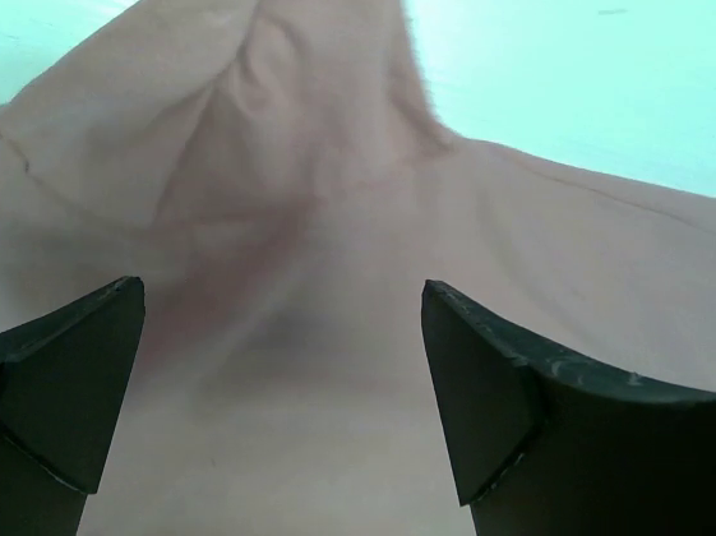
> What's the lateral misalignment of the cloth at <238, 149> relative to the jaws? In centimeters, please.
left: 2 cm
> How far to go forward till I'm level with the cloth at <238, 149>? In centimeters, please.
about 7 cm
